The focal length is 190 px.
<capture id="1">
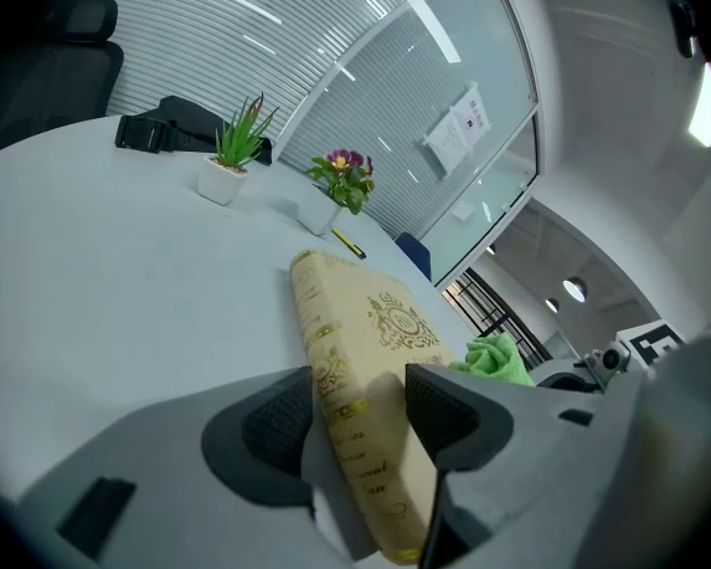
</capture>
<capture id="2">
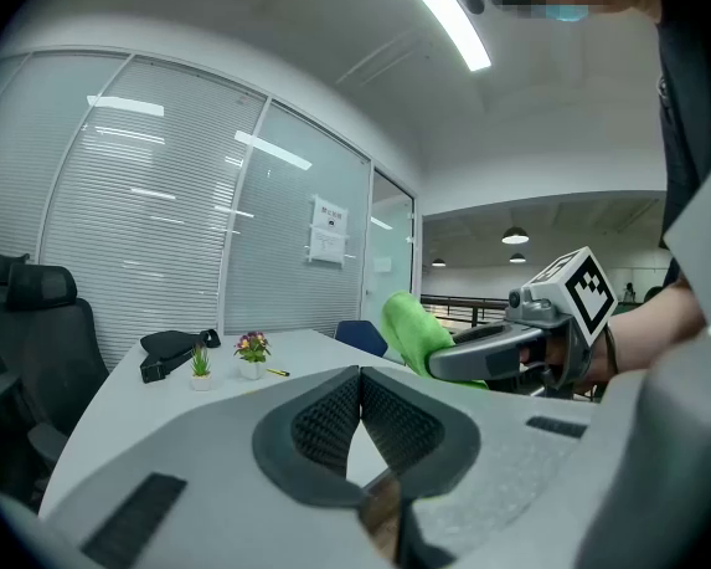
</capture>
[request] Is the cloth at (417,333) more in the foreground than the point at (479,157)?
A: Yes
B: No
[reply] A
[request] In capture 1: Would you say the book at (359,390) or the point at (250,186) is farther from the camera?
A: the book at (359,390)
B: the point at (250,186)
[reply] B
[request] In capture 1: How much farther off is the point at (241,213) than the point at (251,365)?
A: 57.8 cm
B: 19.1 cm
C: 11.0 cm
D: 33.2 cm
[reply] C
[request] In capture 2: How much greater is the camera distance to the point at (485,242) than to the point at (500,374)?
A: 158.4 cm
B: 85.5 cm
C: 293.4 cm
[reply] C
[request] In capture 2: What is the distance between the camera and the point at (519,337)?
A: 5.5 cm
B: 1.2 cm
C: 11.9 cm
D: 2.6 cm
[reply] C
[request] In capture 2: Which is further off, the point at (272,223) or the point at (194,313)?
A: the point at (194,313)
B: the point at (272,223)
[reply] B
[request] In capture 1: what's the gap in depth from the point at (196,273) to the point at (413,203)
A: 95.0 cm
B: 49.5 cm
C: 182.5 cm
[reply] A
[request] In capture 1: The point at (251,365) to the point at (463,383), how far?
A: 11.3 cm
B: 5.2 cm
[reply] A
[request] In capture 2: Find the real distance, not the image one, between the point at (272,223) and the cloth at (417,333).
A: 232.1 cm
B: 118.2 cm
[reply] B
